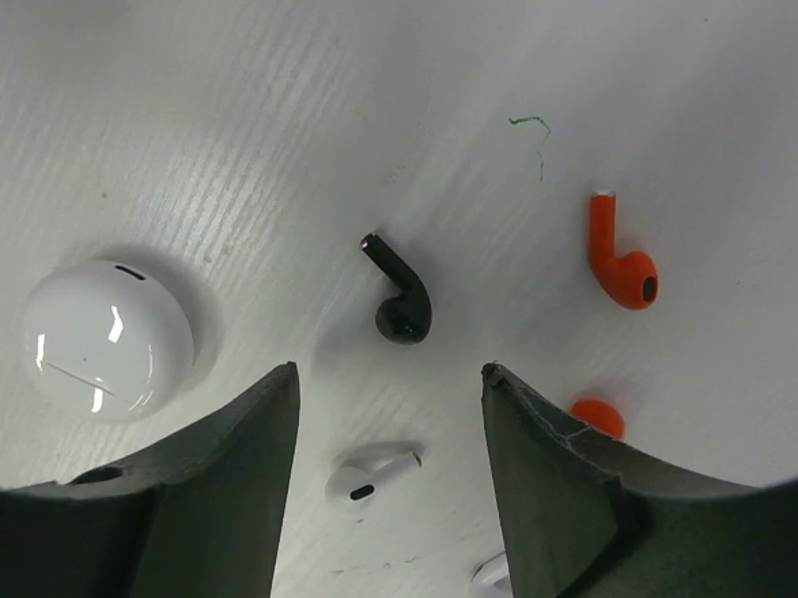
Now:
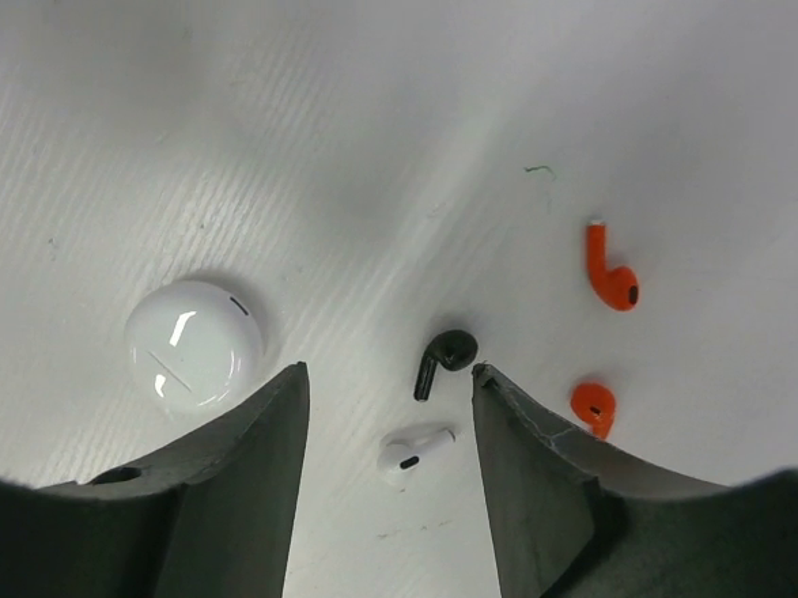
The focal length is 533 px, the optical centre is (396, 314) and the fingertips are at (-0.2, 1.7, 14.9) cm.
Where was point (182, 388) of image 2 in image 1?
[90, 394]
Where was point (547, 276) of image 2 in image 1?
[539, 262]
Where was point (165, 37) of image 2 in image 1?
out of view
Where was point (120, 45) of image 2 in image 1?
out of view
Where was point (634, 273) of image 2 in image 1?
[651, 261]
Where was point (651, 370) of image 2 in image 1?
[671, 385]
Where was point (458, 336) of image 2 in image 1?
[424, 339]
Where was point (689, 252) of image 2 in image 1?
[725, 233]
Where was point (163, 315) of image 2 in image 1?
[62, 305]
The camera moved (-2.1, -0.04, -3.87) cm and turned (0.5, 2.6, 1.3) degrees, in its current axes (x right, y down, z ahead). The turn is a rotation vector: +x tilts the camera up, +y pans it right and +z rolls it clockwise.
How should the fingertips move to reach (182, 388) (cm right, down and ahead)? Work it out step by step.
Same point in image 1: (90, 394)
Lens distortion: small
Without the rotation = (90, 394) rotated by (-0.5, -2.6, -1.3) degrees = (59, 408)
Parallax in x = 59 - 182 = -123 px
Pixels from centre = 59 - 396 = -337 px
Depth = (focal length · move right - pixels from centre · move ahead) / parallax = (533 · (-2.1) - (-337) · (-3.87)) / (-123) = (-1119.3 - 1304.19) / (-123) = -2423.49 / (-123) = 19.7 cm
Right of the camera = (x - centre x) · depth / focal length = (182 - 396) · 19.7 / 533 = -7.9 cm
Down from the camera = (y - centre y) · depth / focal length = (388 - 314) · 19.7 / 533 = 2.7 cm
From the fingertips = (right, down, depth) - fingertips = (-7.9, 2.7, 19.7) - (-0.2, 1.7, 14.9) = (-7.7, 1.0, 4.8) cm
Between the fingers? no
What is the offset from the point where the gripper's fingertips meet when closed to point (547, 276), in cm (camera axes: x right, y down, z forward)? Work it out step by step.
Same point in image 1: (539, 262)
Lens distortion: small
Without the rotation = (539, 262) rotated by (-0.5, -2.6, -1.3) degrees = (512, 264)
Parallax in x = 512 - 547 = -35 px
Pixels from centre = 512 - 396 = 116 px
Depth = (focal length · move right - pixels from centre · move ahead) / parallax = (533 · (-2.1) - 116 · (-3.87)) / (-35) = (-1119.3 - (-448.92)) / (-35) = -670.38 / (-35) = 19.2 cm
Right of the camera = (x - centre x) · depth / focal length = (547 - 396) · 19.2 / 533 = 5.4 cm
Down from the camera = (y - centre y) · depth / focal length = (276 - 314) · 19.2 / 533 = -1.4 cm
From the fingertips = (right, down, depth) - fingertips = (5.4, -1.4, 19.2) - (-0.2, 1.7, 14.9) = (5.6, -3.1, 4.3) cm
Between the fingers? no
